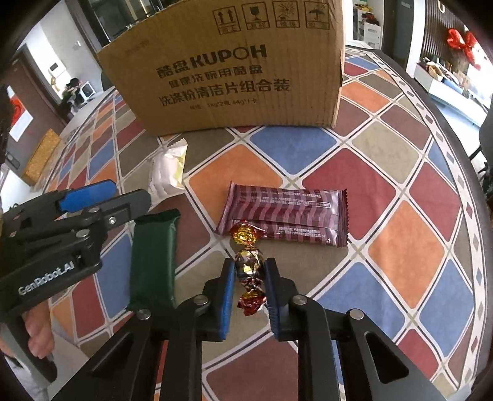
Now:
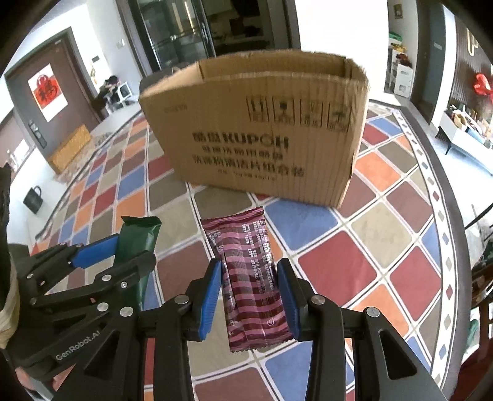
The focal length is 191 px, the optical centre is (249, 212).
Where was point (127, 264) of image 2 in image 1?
moved
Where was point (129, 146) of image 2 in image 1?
[97, 129]
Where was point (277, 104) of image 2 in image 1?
[247, 10]
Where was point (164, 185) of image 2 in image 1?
[135, 148]
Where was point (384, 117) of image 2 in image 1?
[359, 56]
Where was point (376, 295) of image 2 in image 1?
[401, 213]
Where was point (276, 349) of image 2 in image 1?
hidden
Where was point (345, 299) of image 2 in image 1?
[369, 220]
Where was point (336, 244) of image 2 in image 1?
[341, 162]
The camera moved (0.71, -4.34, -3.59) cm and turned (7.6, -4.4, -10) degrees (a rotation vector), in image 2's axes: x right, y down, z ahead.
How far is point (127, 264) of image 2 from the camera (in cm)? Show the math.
In image 1: it moved, so can't triangulate
Depth ≈ 10.9 cm
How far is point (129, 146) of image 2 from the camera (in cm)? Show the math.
In image 1: (97, 129)
Lens distortion: too large to triangulate
Depth ≈ 42.1 cm
